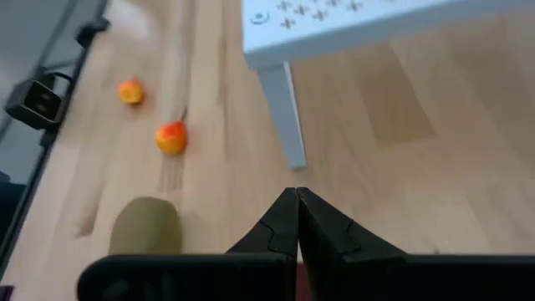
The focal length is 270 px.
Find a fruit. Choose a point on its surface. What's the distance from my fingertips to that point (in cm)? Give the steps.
Where the fingertips would meet: pixel (295, 198), depth ≈ 10.9 cm
Fruit: pixel (171, 134), depth ≈ 27.1 cm
Ahead = object depth − fingertip depth = 27.1 − 10.9 = 16.2 cm
Right of the fingertips ≈ -10.8 cm
Down from the fingertips ≈ -3.7 cm
Distance = √(ahead² + right² + down²) = √(16.2² + (-10.8)² + (-3.7)²) = 19.8 cm
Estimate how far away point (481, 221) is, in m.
0.190
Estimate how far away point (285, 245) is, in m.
0.061
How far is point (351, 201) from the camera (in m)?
0.218
